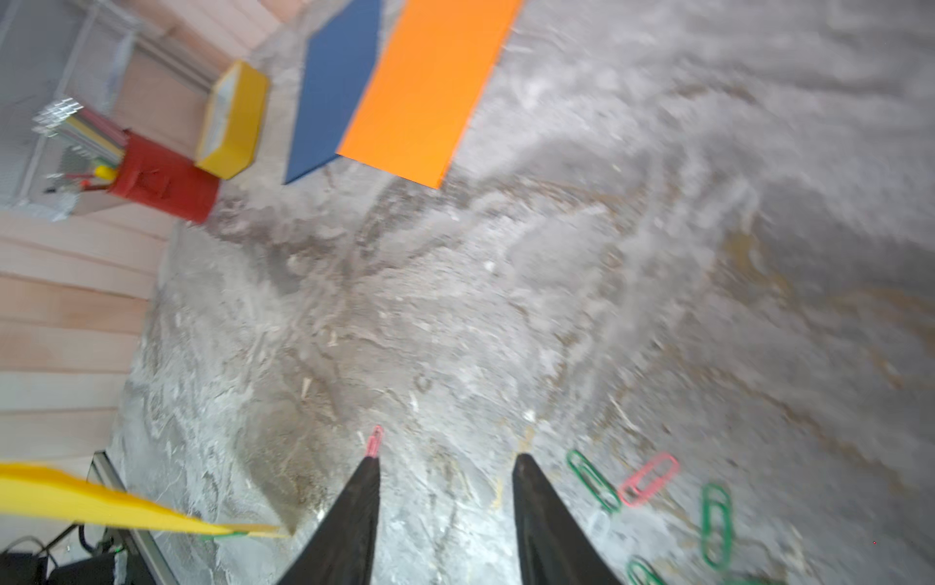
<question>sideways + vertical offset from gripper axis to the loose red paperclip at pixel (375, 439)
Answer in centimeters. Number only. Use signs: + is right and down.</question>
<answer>[-5.5, 10.8]</answer>
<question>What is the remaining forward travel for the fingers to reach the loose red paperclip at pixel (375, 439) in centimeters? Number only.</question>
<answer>10.3</answer>
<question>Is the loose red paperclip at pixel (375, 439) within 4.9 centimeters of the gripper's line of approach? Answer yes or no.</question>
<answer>no</answer>
